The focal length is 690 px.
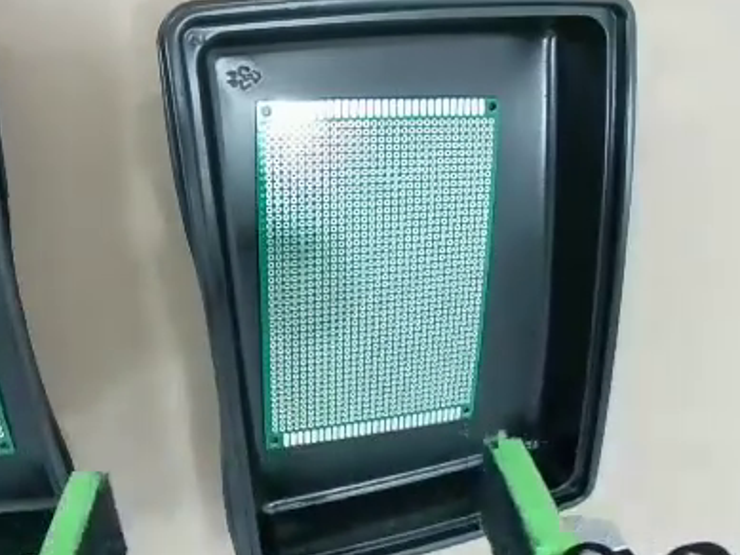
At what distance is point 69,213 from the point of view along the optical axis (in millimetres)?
185

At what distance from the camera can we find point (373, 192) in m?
0.21

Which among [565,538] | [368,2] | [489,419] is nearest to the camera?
[565,538]

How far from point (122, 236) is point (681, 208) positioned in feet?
0.69

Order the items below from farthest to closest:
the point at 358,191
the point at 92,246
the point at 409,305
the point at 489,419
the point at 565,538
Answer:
the point at 489,419 > the point at 409,305 > the point at 358,191 > the point at 92,246 > the point at 565,538

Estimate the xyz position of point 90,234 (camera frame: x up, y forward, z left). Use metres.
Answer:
(0.012, 0.189, 0.081)

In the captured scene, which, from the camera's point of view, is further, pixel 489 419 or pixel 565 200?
pixel 489 419

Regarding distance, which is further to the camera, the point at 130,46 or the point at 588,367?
the point at 588,367

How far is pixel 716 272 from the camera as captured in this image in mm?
281

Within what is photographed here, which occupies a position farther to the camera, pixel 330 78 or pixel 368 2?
pixel 330 78

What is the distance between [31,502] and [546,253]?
203 mm

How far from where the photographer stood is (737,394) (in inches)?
12.54

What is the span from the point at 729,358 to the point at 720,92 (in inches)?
5.17

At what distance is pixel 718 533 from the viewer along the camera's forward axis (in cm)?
36.3

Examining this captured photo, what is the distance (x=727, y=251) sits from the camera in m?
0.28

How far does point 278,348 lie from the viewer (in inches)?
8.74

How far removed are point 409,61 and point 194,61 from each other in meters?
0.07

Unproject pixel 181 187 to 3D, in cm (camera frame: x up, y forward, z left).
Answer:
(2.3, 17.3, 4.9)

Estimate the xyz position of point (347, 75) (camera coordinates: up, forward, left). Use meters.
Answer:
(0.060, 0.199, 0.006)

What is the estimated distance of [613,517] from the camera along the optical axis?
0.32 meters

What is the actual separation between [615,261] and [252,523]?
0.15 meters

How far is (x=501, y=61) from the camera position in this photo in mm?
213

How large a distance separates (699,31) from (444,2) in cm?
12.6
